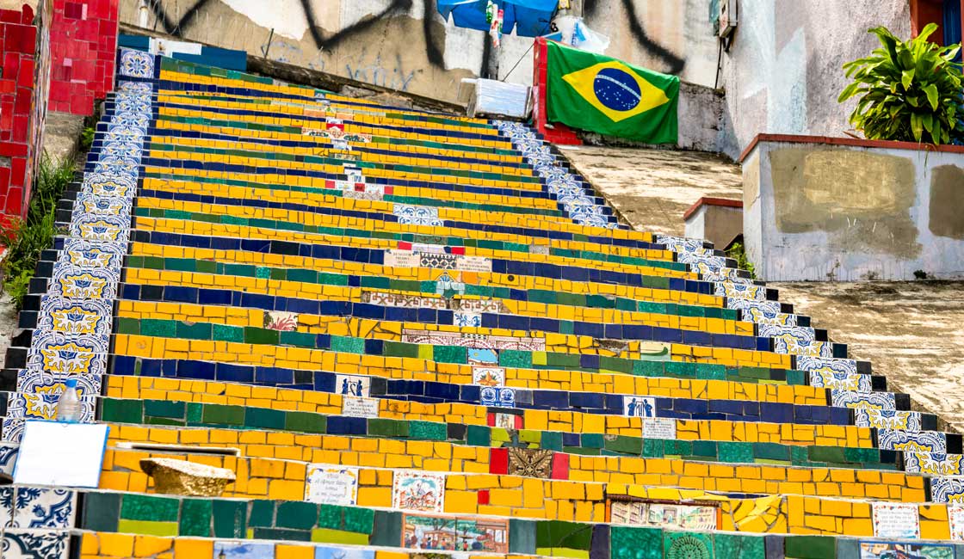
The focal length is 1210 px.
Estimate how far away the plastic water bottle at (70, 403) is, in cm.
529.7
